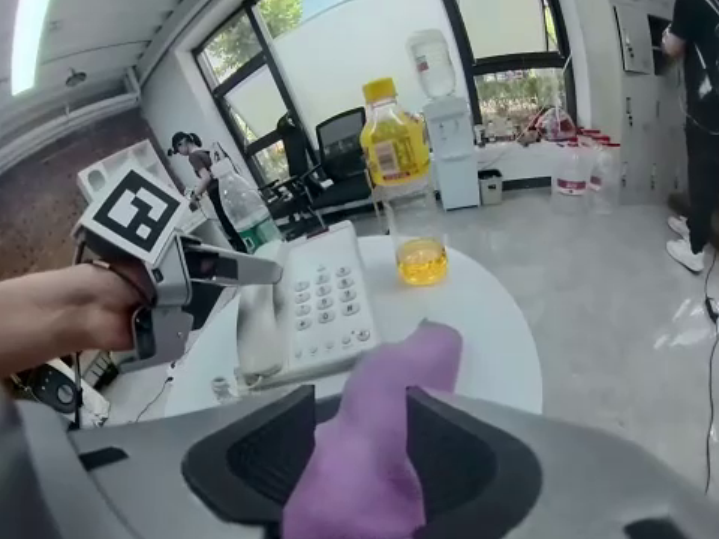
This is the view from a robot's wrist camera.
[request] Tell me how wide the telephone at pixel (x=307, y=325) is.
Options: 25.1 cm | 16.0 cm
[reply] 16.0 cm
